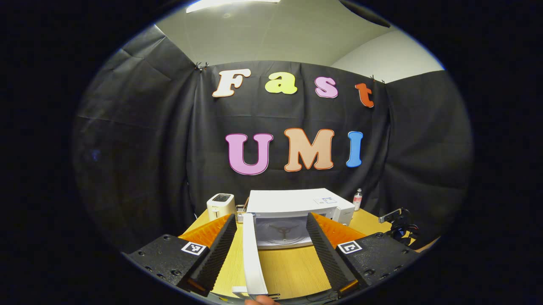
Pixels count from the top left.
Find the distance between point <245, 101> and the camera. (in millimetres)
Roughly 905mm.
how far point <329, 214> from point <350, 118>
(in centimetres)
Roughly 86.7cm.
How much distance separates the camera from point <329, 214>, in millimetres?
Roughly 449mm.
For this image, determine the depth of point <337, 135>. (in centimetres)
Roughly 92.2cm.
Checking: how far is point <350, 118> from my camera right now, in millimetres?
Roughly 926mm.
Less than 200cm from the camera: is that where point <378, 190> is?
Yep.
